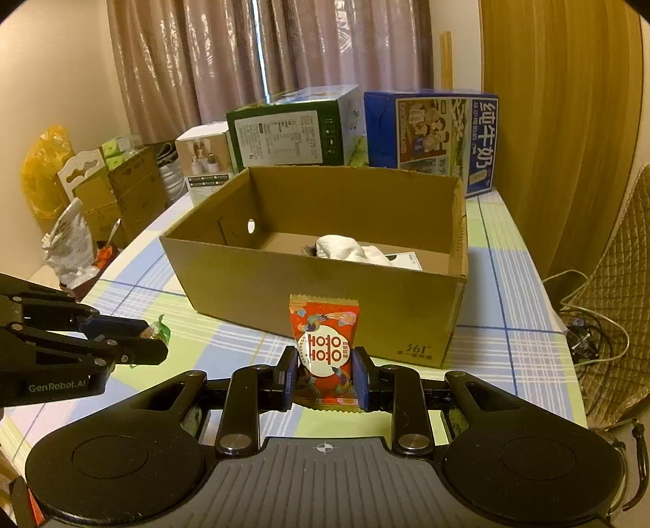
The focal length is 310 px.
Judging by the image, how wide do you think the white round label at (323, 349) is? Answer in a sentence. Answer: Edge to edge, the white round label at (323, 349) spans 2.3 centimetres.
